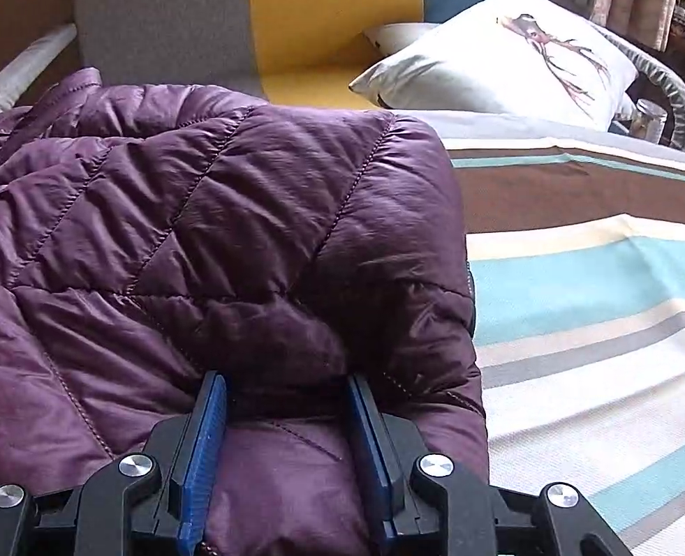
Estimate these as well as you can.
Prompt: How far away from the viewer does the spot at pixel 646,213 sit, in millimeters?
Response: Approx. 220 millimeters

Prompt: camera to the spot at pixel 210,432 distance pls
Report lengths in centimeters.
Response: Approx. 9.5 centimeters

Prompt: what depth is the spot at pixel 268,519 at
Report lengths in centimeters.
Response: Approx. 8.5 centimeters

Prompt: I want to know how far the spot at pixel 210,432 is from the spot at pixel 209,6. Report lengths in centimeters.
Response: Approx. 89.7 centimeters

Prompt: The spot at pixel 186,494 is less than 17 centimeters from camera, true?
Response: Yes

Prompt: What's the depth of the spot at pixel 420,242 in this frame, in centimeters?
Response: Approx. 12.8 centimeters

